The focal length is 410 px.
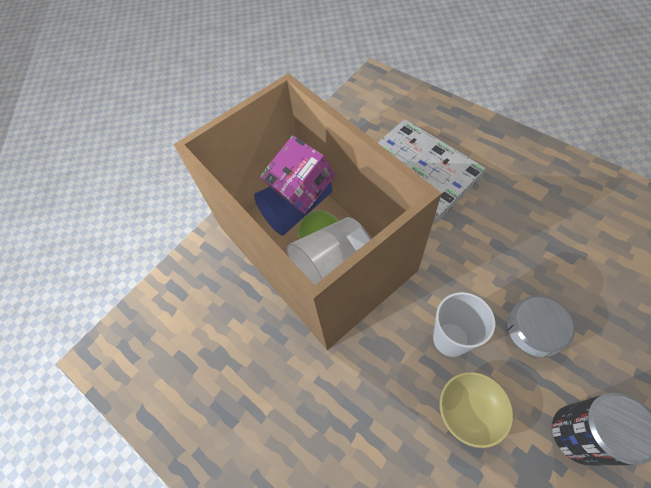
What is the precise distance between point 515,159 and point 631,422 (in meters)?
0.480

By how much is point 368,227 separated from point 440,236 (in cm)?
12.6

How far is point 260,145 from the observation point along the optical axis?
0.662 metres

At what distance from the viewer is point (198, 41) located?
6.690 ft

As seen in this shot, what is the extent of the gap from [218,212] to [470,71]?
5.166ft

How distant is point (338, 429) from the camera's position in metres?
0.578

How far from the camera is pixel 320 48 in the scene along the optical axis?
1.947 m

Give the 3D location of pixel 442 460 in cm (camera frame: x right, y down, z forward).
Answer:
(15.6, 29.0, 55.1)

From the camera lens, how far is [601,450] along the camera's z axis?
45.6 cm

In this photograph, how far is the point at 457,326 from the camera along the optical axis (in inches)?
24.88

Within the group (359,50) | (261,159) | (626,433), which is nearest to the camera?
(626,433)

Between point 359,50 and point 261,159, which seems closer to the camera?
point 261,159

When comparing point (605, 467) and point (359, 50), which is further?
point (359, 50)

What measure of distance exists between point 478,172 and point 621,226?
0.251 meters

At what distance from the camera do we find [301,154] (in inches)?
21.87

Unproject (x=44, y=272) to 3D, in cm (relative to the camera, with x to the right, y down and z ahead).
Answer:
(-100.0, 10.0, 146.8)

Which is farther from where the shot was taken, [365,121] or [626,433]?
[365,121]

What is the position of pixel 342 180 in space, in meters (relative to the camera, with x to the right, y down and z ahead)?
(0.029, -0.103, 0.673)

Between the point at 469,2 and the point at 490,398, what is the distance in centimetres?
207.9

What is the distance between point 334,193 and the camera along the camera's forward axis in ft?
2.413

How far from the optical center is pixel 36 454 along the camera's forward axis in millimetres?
1180

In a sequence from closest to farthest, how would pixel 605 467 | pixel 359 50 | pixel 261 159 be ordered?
pixel 605 467, pixel 261 159, pixel 359 50

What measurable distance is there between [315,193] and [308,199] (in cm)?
1.6
